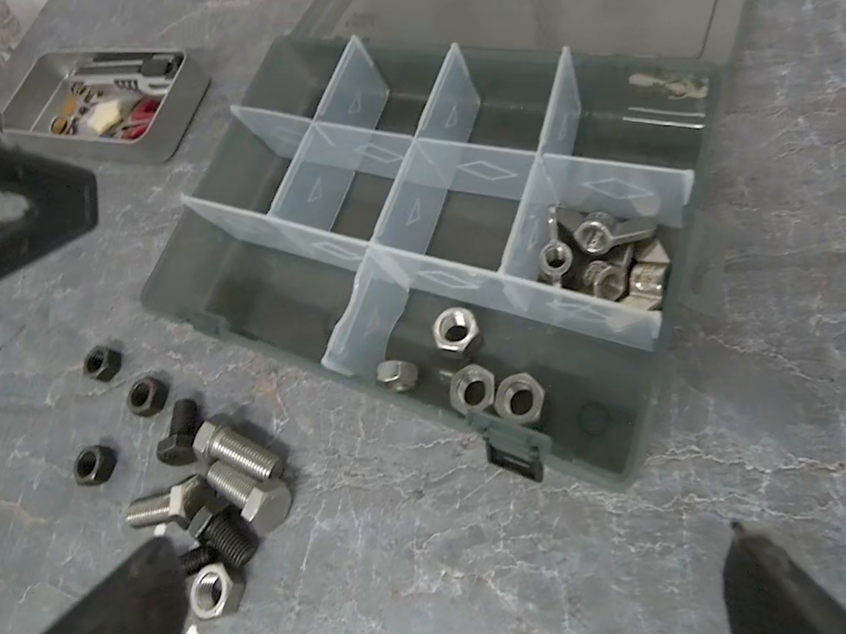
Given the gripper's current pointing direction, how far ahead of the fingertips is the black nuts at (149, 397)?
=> 9.4 in
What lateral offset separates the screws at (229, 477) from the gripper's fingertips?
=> 4.8 in to the left
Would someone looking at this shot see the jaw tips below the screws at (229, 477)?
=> yes
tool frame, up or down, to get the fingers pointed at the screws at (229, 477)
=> down
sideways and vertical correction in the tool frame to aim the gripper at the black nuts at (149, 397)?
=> 7.7 in to the left / 6.6 in down
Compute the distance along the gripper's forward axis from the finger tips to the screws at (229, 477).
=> 6.8 in
